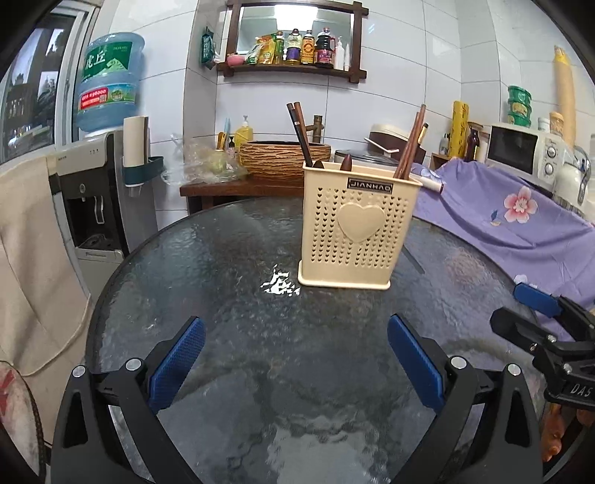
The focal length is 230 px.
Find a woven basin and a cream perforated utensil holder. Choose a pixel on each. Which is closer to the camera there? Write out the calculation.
Woven basin: at (284, 158), depth ≈ 76.3 cm
Cream perforated utensil holder: at (357, 227), depth ≈ 26.0 cm
Comparison: 26.0 < 76.3
Closer: cream perforated utensil holder
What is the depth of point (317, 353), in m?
0.212
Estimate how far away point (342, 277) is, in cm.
30.2
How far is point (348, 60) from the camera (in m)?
0.855
